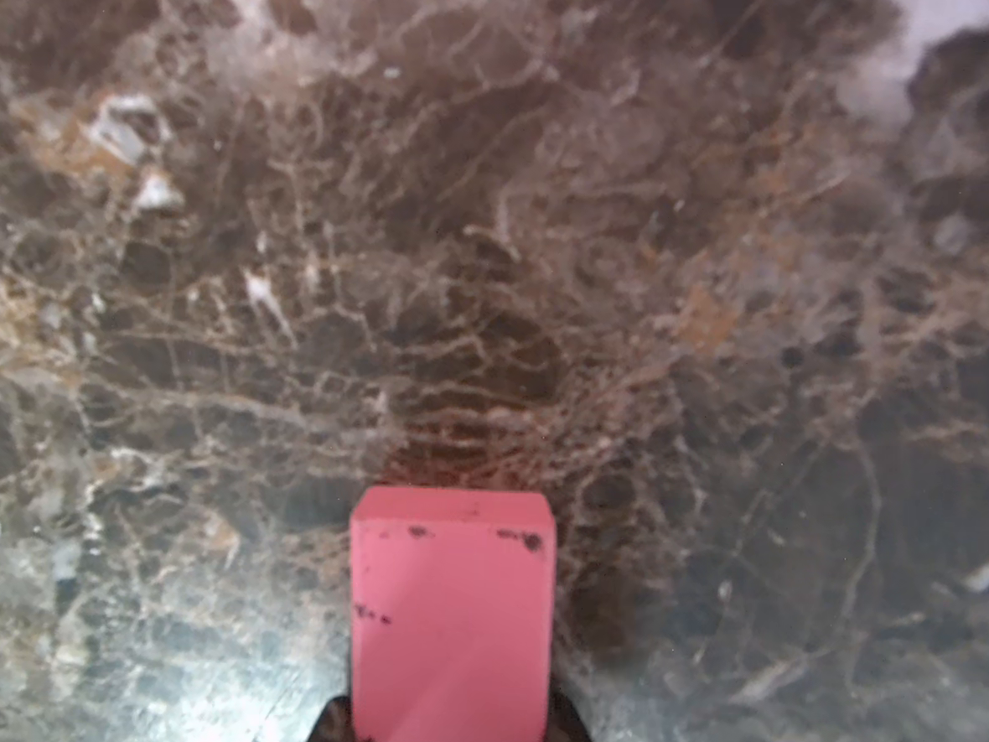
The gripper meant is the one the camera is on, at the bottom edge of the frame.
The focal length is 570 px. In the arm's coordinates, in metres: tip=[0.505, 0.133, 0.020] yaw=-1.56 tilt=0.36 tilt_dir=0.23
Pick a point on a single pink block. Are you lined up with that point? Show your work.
Single pink block: pixel (451, 623)
Where the gripper would land: (443, 721)
Error right in the picture: about 0.002 m
Error up in the picture: about 0.023 m
Picture right, in the arm's axes = (cos(yaw), sin(yaw)) = (cos(-1.56), sin(-1.56)) = (0.011, -1.000)
Picture up, in the arm's axes = (-sin(yaw), cos(yaw)) = (1.000, 0.011)
Move = error right * picture right + error up * picture up = 0.002 * (0.011, -1.000) + 0.023 * (1.000, 0.011) = (0.023, -0.002) m
Goal = tip + move = (0.505, 0.133) + (0.023, -0.002) = (0.528, 0.131) m
Distance to move = sqrt(0.023^2 + (-0.002)^2) = 0.023 m
Lined up (within 0.02 m)? 0.023 >= 0.02, so no
